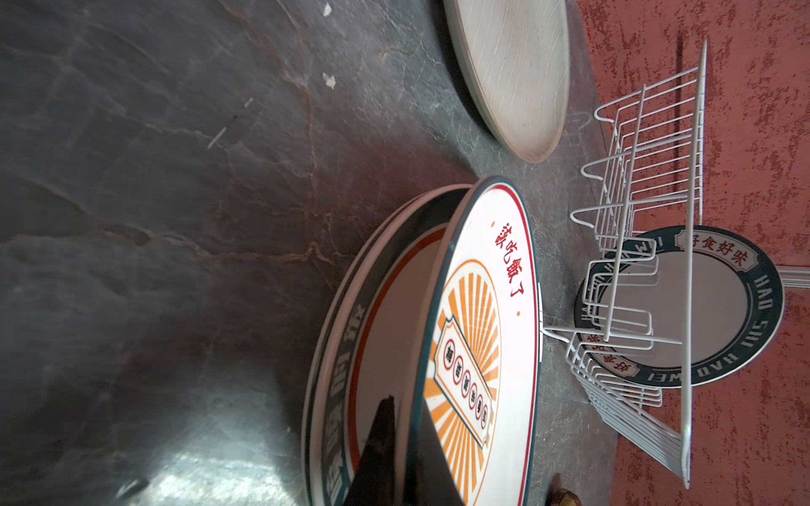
Operator: How far is the plate near (738, 296) from where the fingertips are, in cm? Digits only.
Robot: 35.7
